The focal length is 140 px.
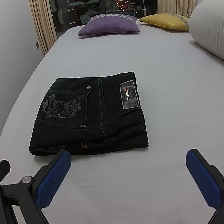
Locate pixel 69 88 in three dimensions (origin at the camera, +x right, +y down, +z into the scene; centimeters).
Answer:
(-10.8, -5.7, 34.1)

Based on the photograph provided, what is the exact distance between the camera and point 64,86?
348 mm

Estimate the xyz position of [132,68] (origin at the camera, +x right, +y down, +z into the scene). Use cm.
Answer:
(7.4, -16.5, 50.7)

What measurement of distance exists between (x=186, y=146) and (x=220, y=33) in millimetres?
559

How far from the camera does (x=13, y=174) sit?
0.799ft

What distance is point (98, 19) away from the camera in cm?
88.8

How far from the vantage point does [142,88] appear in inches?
16.32

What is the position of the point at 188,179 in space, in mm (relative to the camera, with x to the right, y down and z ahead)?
(139, 127, 210)

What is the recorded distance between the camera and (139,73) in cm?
48.1

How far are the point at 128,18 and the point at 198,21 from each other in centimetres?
57.2

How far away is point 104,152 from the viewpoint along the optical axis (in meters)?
0.271

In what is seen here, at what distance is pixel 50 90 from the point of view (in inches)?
13.29

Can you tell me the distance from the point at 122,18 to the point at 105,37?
249mm

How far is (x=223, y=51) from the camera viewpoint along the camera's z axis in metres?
0.456

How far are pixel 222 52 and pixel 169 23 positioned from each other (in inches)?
25.42

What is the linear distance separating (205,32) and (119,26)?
1.929 ft

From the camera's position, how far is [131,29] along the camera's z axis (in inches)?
33.83
